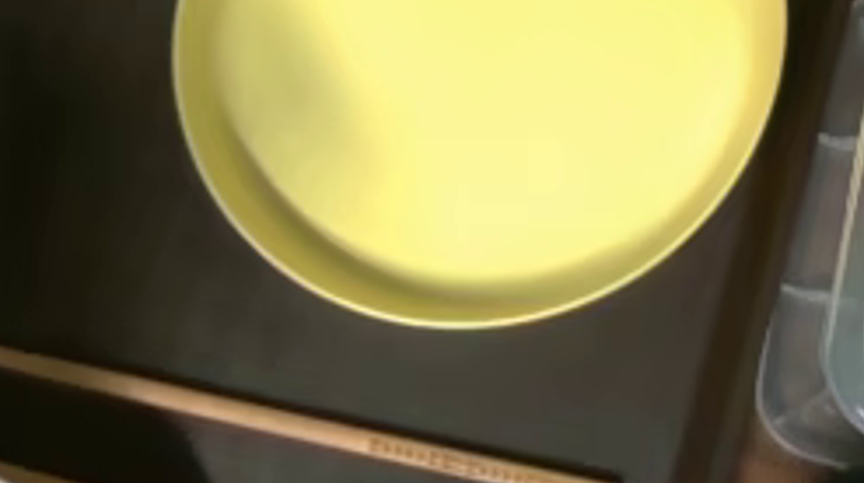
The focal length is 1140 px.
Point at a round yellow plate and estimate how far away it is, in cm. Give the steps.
Pixel: (480, 12)
Edge pixels: (176, 33), (785, 33)
Size in pixels = 785 - 176 = 609 px
Real size: about 18.7 cm
Depth = focal length * real size / size in pixels = 1140 * 18.7 / 609 = 35.0 cm
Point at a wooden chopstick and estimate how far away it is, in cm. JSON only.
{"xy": [397, 449], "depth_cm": 34.3}
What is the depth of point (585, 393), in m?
0.34
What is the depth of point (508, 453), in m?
0.34
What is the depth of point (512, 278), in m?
0.34
